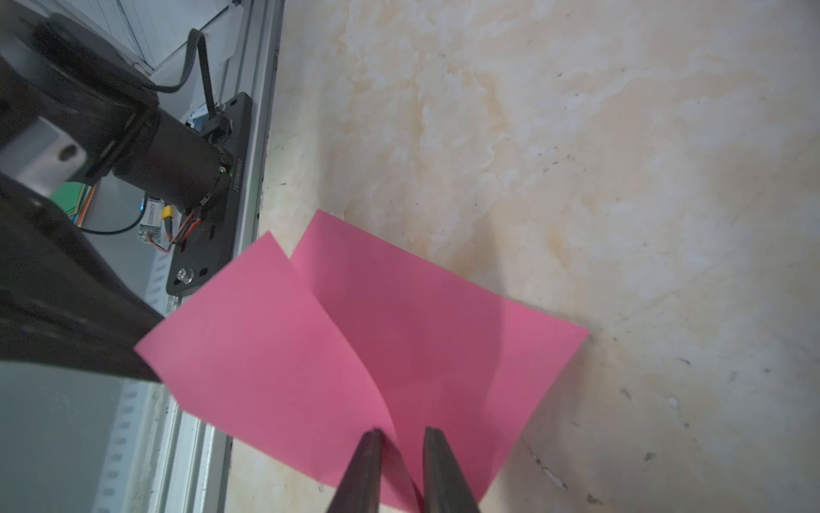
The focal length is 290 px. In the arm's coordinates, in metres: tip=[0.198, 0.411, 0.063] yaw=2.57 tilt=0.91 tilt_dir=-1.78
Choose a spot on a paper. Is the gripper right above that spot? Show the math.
Paper: at (459, 362)
Going straight down, the gripper lands at: (443, 422)
Gap right in the image ≈ 0.009 m
Gap up in the image ≈ 0.025 m
Image right, in the arm's axes = (cos(yaw), sin(yaw)) = (cos(2.57), sin(2.57)) = (-0.841, 0.541)
Image up, in the arm's axes = (-sin(yaw), cos(yaw)) = (-0.541, -0.841)
Move = gap right * image right + gap up * image up = 0.009 * (-0.841, 0.541) + 0.025 * (-0.541, -0.841) = (-0.021, -0.016) m
New position = tip + move = (0.198, 0.411) + (-0.021, -0.016) = (0.177, 0.395) m
Length of the move = sqrt((-0.021)^2 + (-0.016)^2) = 0.026 m
Lined up (within 0.02 m)? 0.026 >= 0.02, so no
